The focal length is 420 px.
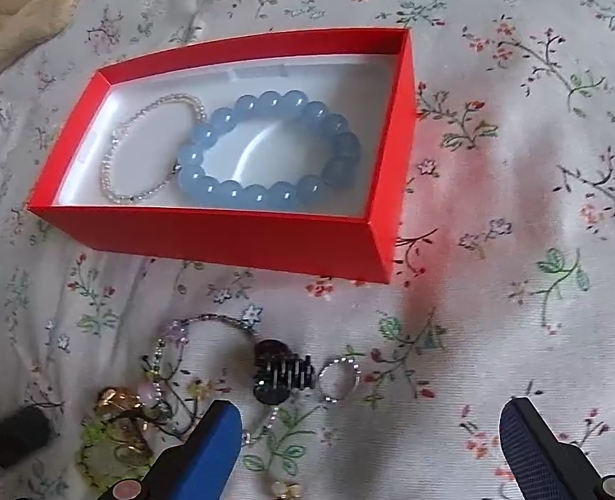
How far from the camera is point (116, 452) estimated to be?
174 mm

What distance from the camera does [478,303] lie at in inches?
5.77

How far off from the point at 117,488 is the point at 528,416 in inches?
3.88

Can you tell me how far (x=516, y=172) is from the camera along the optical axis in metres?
0.164

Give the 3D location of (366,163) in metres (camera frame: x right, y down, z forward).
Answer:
(0.021, -0.032, 0.148)

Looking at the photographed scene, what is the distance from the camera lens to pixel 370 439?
5.54 inches

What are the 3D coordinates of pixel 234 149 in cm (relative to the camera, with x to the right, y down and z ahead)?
(-3.2, -4.4, 17.6)

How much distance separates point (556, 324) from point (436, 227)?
65 millimetres

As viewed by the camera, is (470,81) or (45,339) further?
(45,339)

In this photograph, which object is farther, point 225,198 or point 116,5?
point 116,5

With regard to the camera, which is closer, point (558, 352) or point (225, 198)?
point (558, 352)

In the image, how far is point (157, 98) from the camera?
207 millimetres

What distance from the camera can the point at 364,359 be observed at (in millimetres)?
157

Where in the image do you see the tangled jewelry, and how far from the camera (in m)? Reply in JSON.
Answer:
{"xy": [148, 408], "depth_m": 0.178}

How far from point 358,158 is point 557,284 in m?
0.090

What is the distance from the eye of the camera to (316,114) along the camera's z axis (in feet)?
0.534

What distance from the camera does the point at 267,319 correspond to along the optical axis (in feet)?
0.574

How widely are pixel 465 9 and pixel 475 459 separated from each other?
0.790ft
